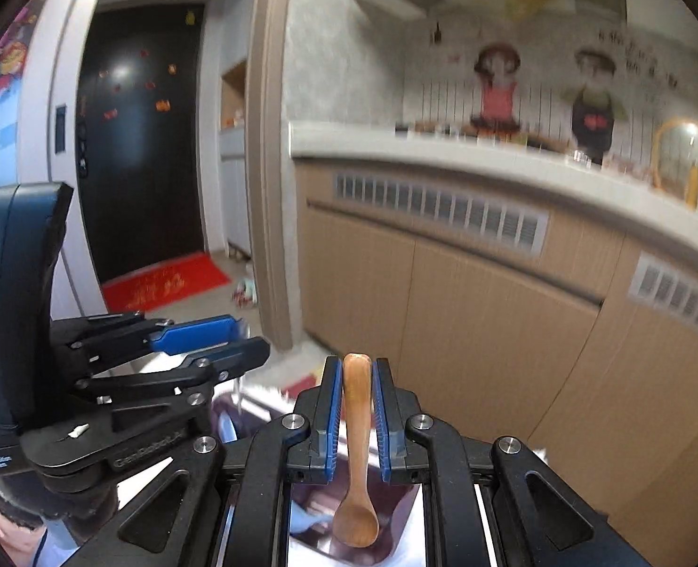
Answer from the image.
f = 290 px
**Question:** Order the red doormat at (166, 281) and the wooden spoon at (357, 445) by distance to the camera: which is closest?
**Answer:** Should be the wooden spoon.

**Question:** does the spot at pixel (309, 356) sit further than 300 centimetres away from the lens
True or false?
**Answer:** False

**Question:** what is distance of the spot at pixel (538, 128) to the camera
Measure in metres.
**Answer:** About 0.774 metres.

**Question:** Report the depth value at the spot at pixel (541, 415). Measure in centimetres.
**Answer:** 51.4 centimetres, roughly.

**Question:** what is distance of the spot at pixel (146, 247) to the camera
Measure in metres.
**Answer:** 1.885 metres.

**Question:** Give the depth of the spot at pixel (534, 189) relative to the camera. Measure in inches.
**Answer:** It's about 16.8 inches away.

